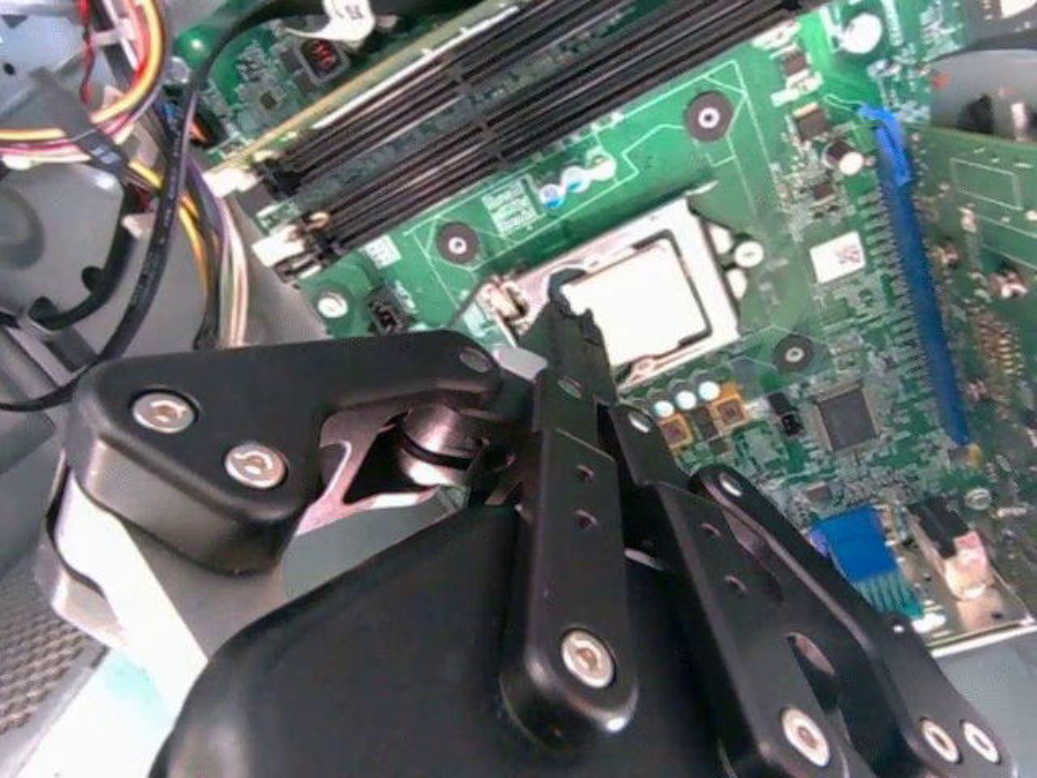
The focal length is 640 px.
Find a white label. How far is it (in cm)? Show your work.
Location: (836, 258)
Edges: (814, 267), (862, 248)
Size in the image = √((862 - 814)² + (267 - 248)²) = 52 px
Actual size ≈ 1.4 cm
Distance = focal length · actual size / size in the image = 640 · 1.4 / 52 = 17.2 cm
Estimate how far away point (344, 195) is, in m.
0.18
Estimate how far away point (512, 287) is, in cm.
18.8
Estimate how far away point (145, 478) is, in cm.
6.7
